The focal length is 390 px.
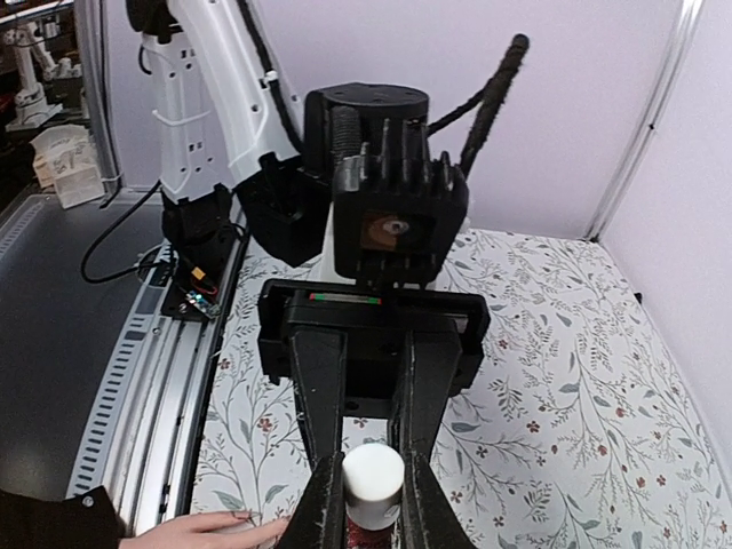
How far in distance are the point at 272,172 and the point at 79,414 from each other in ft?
1.193

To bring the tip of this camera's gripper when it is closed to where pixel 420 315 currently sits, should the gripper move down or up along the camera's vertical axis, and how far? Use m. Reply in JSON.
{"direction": "up", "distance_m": 0.035}

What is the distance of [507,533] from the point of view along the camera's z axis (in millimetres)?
319

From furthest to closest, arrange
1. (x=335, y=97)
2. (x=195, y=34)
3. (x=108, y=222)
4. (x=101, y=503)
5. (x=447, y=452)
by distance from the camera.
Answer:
(x=108, y=222) → (x=447, y=452) → (x=101, y=503) → (x=195, y=34) → (x=335, y=97)

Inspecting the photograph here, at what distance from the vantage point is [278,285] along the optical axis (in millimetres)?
163

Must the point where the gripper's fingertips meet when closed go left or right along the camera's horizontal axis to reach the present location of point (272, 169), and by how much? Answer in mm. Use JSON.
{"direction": "left", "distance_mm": 65}

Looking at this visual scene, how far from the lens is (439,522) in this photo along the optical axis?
0.206 ft

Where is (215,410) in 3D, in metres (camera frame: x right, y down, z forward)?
(-0.166, 0.151, 0.387)

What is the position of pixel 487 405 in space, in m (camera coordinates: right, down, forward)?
(0.145, 0.161, 0.436)

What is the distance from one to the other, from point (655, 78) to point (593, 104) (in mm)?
159

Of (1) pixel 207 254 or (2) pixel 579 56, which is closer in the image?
(1) pixel 207 254

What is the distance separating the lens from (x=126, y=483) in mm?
303

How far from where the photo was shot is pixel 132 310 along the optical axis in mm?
462

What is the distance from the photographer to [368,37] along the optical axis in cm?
52.3

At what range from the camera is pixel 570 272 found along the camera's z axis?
65.1 cm

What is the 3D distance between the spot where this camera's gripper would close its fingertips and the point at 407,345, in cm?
5.6

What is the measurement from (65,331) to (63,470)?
20.1 centimetres

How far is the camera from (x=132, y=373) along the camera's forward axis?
1.300 ft

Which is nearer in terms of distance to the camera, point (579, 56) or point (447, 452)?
point (447, 452)

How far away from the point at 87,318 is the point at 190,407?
215 millimetres

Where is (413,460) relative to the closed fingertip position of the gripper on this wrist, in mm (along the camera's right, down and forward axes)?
(10, -6, -6)

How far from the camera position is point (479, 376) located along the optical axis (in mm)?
466

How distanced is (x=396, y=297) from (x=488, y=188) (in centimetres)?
62.6

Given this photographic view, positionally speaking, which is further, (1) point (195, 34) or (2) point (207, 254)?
(2) point (207, 254)

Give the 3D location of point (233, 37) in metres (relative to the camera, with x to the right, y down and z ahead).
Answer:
(-0.097, -0.170, 0.236)

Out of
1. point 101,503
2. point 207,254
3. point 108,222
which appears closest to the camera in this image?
point 101,503

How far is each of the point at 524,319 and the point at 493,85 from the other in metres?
0.495
